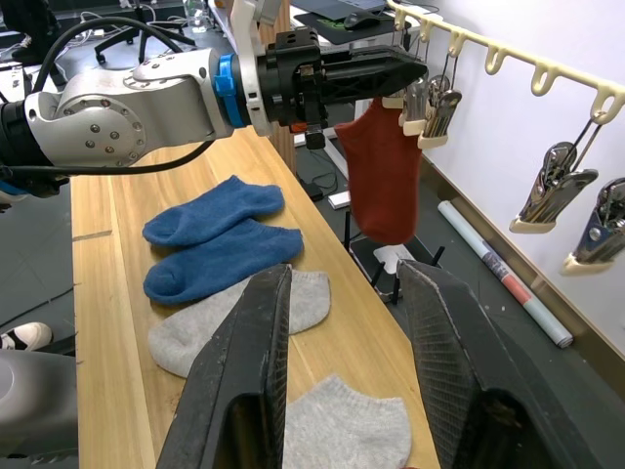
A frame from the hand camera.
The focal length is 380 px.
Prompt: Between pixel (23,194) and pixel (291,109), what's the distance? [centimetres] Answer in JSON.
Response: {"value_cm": 21.9}

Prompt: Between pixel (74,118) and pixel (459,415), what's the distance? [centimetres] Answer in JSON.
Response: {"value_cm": 28.5}

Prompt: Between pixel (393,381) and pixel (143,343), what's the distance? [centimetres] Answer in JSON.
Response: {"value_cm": 24.6}

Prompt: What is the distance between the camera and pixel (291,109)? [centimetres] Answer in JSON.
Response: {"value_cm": 28.3}

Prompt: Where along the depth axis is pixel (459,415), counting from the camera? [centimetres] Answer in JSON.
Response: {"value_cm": 6.4}

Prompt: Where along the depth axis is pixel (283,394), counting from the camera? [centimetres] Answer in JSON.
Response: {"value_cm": 7.5}

